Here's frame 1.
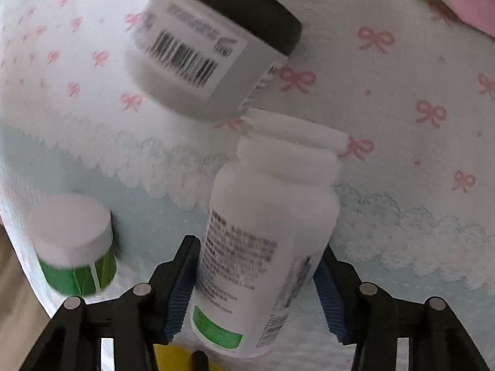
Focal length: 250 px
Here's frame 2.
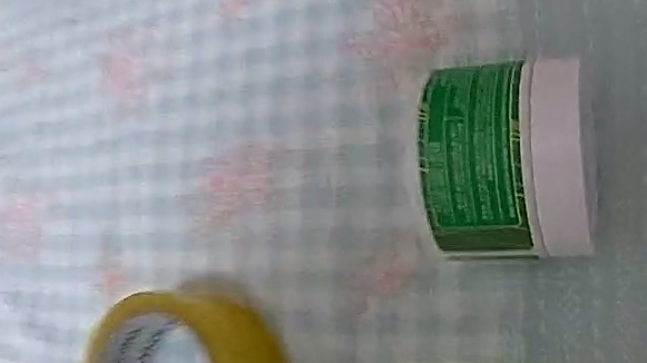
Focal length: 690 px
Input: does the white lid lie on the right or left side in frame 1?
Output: Left
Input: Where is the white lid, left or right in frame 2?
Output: Right
